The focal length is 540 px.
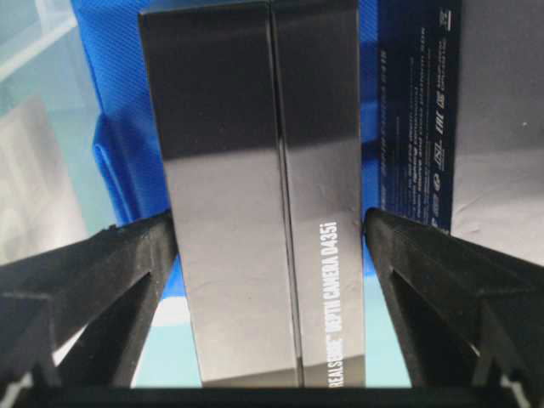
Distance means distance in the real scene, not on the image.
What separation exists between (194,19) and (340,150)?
49mm

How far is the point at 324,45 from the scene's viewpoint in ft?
0.426

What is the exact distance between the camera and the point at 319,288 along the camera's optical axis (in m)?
0.160

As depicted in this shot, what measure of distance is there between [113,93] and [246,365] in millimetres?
104

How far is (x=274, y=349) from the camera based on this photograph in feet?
0.551

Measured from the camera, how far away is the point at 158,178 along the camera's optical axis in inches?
8.41

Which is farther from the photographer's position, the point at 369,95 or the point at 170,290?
the point at 170,290

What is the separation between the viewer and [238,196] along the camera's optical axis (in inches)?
5.75

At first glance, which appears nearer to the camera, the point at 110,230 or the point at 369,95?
the point at 110,230

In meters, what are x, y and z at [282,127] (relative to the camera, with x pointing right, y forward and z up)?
(0.005, 0.138, 0.019)

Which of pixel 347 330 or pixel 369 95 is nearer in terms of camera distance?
pixel 347 330

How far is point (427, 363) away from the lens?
0.124 meters

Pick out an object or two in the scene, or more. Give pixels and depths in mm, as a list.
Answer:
- boxes (256, 188): 145 mm

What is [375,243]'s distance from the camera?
154 millimetres

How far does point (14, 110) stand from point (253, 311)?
0.285ft

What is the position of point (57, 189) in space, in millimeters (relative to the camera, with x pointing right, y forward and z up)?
(-61, 160, 3)

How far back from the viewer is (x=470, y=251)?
117 millimetres

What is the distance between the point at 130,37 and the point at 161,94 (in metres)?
0.062
